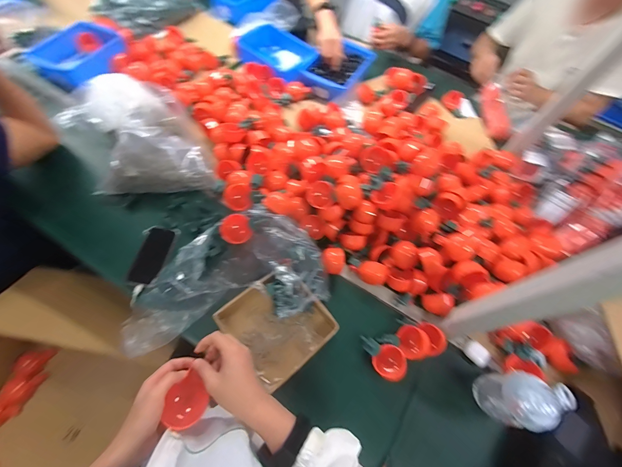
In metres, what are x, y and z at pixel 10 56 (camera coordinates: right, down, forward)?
(-1.002, -0.591, 0.907)

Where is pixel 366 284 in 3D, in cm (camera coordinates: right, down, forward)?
(13.3, 12.3, 65.2)

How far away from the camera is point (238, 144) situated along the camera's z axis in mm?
769

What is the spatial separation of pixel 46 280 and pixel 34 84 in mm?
660

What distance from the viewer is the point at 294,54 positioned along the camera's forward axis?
1065 millimetres

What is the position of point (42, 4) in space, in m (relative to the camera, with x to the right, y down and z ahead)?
(-0.991, -0.846, 1.005)

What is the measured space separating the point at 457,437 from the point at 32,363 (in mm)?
1053

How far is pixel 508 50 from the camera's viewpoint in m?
1.083

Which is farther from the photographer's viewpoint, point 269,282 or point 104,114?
point 104,114

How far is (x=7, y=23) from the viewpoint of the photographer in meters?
0.895

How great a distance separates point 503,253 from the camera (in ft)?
2.120

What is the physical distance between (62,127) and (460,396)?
1.228 metres

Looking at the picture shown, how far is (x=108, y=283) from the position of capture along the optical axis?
797 mm

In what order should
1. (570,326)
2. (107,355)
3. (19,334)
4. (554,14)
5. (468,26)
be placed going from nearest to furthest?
1. (570,326)
2. (19,334)
3. (107,355)
4. (554,14)
5. (468,26)

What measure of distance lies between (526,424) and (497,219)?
453 millimetres

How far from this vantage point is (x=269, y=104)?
2.807 ft

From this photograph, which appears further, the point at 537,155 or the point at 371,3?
the point at 371,3

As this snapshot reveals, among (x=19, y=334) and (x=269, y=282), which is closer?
(x=269, y=282)

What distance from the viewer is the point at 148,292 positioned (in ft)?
1.935

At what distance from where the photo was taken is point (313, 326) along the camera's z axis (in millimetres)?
590

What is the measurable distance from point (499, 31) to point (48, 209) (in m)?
1.765

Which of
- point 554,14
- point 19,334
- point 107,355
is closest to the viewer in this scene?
point 19,334

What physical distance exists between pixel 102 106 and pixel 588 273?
1.104m
